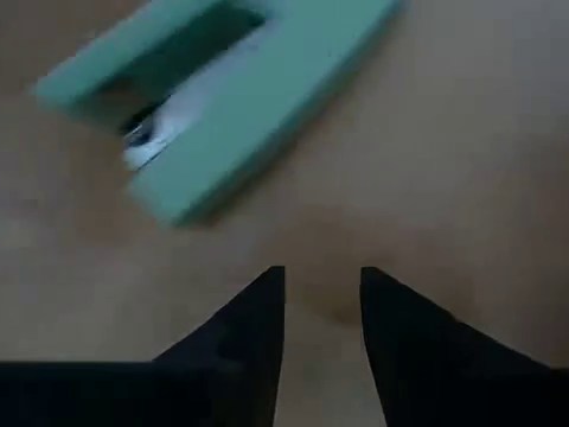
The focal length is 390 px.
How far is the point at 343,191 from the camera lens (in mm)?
102

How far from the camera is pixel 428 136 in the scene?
0.333ft

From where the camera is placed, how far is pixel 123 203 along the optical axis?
107 millimetres

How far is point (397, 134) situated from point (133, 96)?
7.2cm

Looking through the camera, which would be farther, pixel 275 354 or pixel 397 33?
pixel 397 33

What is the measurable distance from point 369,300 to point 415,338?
0.97 inches

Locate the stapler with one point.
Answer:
[219, 100]

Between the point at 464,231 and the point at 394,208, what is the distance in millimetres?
19

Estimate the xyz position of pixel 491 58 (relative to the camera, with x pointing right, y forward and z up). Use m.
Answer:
(0.056, 0.102, 0.042)

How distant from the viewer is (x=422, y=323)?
0.070 metres

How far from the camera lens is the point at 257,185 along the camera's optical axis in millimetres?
105

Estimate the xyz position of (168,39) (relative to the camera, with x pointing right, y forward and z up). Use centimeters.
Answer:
(-3.0, 9.9, 4.5)

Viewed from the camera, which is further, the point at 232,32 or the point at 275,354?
the point at 232,32

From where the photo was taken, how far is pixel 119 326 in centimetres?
10.3

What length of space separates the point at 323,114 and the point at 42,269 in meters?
0.089

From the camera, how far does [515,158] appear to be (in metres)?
0.099

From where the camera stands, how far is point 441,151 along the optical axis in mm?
101
